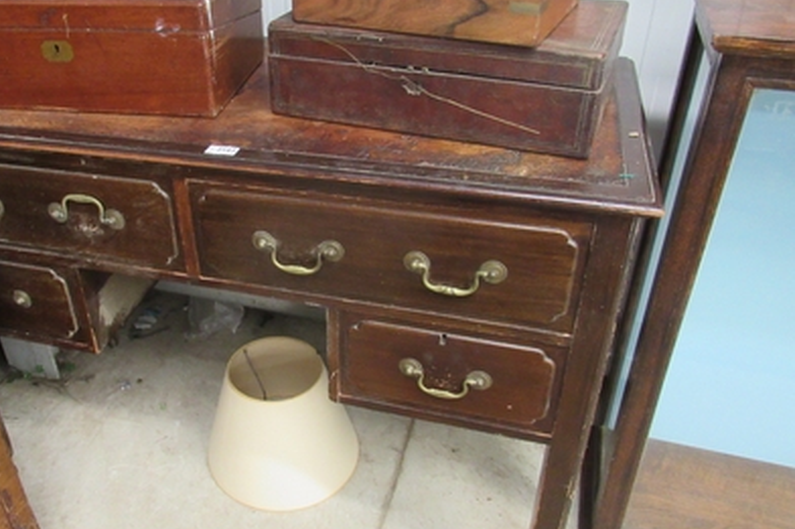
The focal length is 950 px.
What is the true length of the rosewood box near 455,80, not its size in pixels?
45 cm
